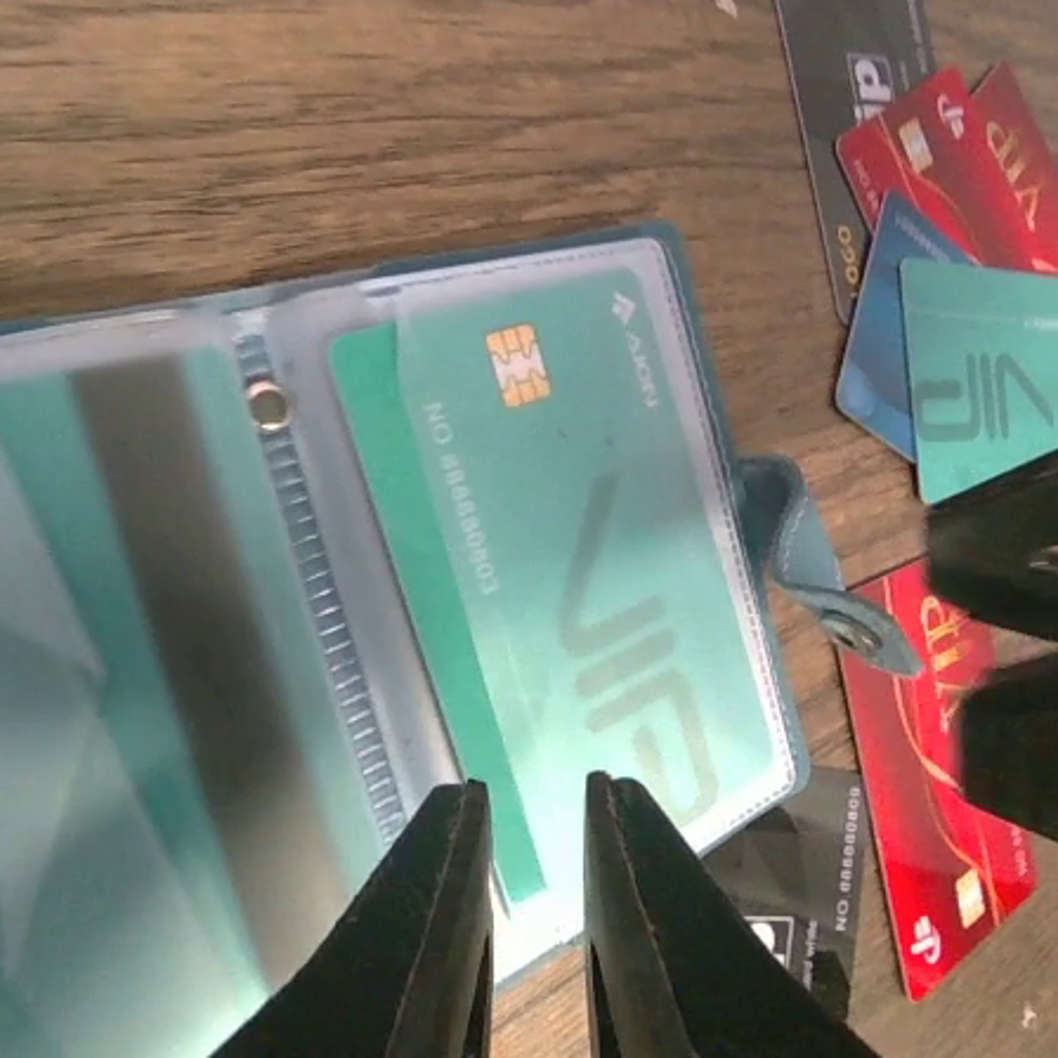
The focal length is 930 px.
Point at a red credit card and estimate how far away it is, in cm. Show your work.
Location: (957, 867)
Edges: (899, 569), (974, 947)
Size in pixels = √((974 - 899)² + (947 - 569)²) = 385 px
Actual size ≈ 8.5 cm
Distance = focal length × actual size / size in pixels = 930 × 8.5 / 385 = 20.5 cm
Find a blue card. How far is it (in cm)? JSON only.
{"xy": [872, 397], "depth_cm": 19.4}
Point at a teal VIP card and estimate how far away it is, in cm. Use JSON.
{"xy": [537, 466], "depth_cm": 13.4}
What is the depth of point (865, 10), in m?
0.205
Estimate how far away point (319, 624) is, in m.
0.115
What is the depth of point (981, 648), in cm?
21.0
